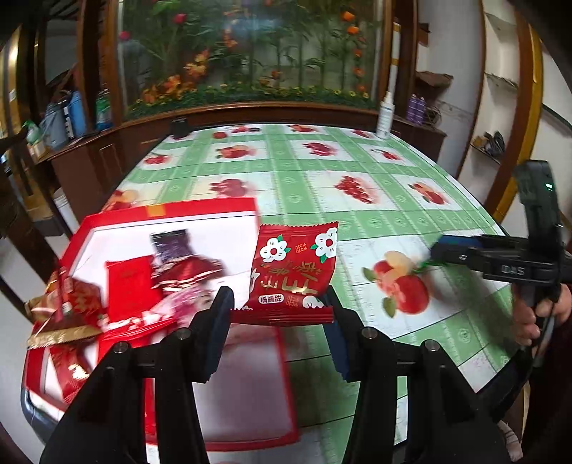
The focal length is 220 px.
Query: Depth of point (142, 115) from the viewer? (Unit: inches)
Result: 42.5 inches.
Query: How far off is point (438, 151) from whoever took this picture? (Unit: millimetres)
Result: Depth: 1326 millimetres.
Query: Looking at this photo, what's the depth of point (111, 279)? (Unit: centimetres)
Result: Close to 17.2 centimetres.
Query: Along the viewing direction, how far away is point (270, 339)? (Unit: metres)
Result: Depth: 0.168 metres.
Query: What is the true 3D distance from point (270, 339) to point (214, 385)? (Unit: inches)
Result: Around 2.4 inches.
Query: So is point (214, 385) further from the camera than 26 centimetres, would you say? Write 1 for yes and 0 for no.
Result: 0
